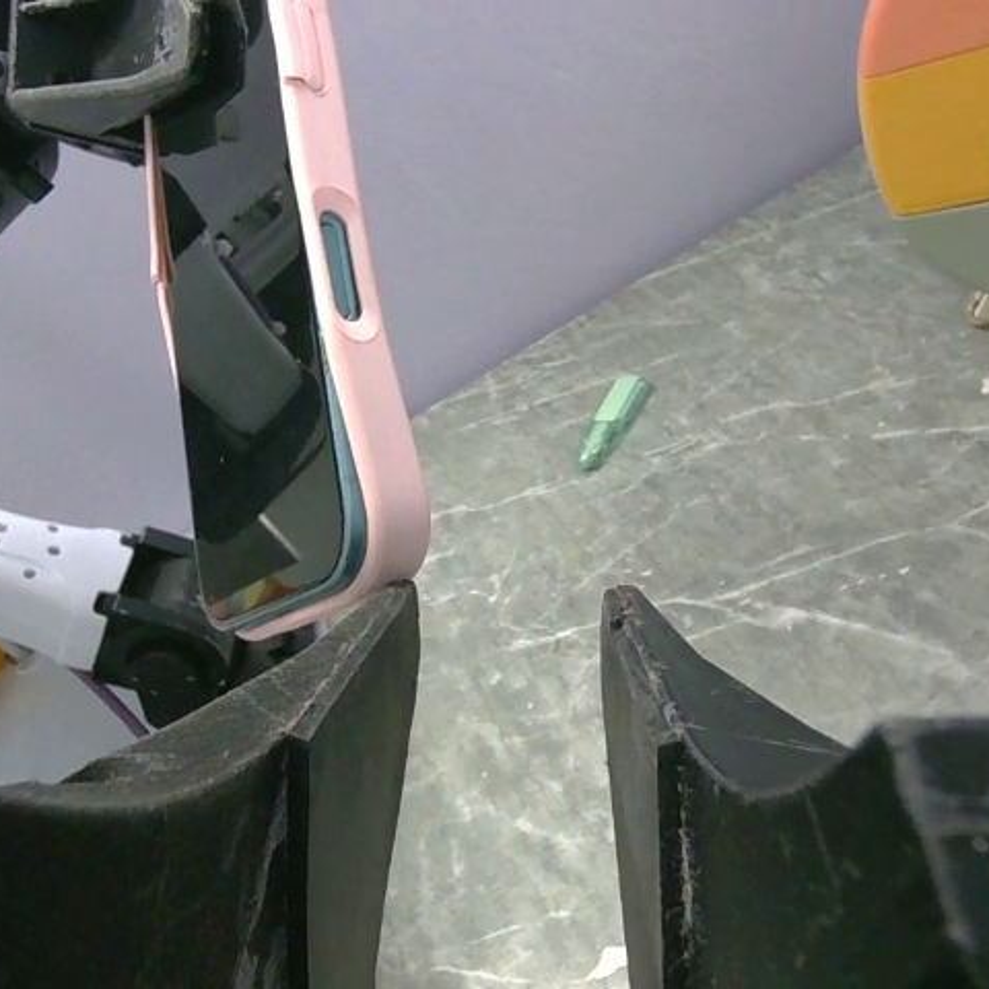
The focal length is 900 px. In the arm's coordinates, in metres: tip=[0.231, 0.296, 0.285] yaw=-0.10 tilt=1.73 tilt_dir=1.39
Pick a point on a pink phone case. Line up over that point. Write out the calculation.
Pink phone case: pixel (357, 340)
Where the gripper would land: below the image
Error right in the image ≈ -0.006 m
Error up in the image ≈ 0.021 m
Image right, in the arm's axes = (cos(yaw), sin(yaw)) = (cos(-0.10), sin(-0.10)) = (0.995, -0.100)
Image up, in the arm's axes = (-sin(yaw), cos(yaw)) = (0.100, 0.995)
Move = error right · image right + error up · image up = -0.006 · (0.995, -0.100) + 0.021 · (0.100, 0.995) = (-0.004, 0.021) m
Goal = tip + move = (0.231, 0.296) + (-0.004, 0.021) = (0.227, 0.317) m
Length of the move = √((-0.004)² + 0.021²) = 0.021 m
Lined up already (within 0.02 m)? 0.021 ≥ 0.02, so no
